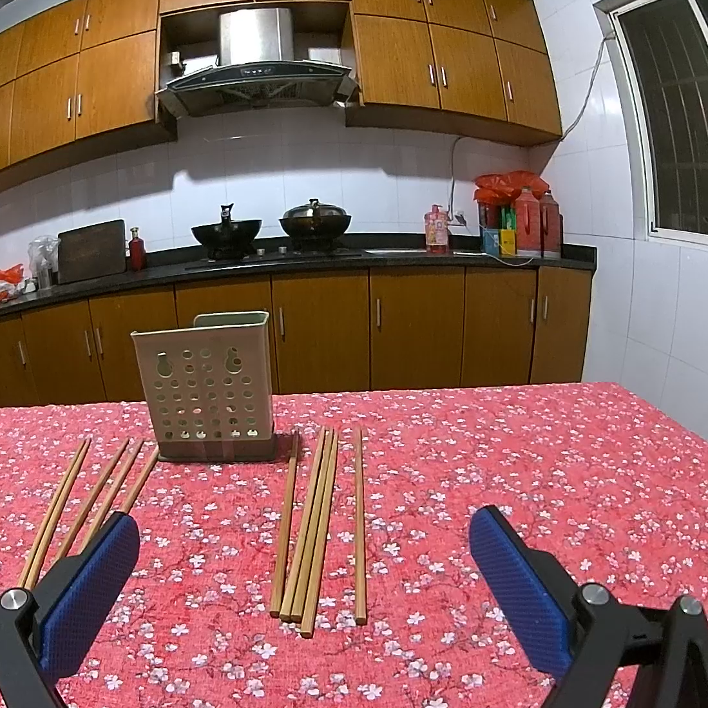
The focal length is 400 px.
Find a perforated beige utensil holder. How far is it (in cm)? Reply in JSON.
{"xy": [207, 373], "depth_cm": 37.5}
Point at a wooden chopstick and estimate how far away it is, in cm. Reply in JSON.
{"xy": [293, 458], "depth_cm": 40.4}
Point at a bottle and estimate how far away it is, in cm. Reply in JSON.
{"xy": [136, 246], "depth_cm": 183.1}
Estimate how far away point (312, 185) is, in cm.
185.3
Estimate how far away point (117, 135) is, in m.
1.425
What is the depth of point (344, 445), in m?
0.436
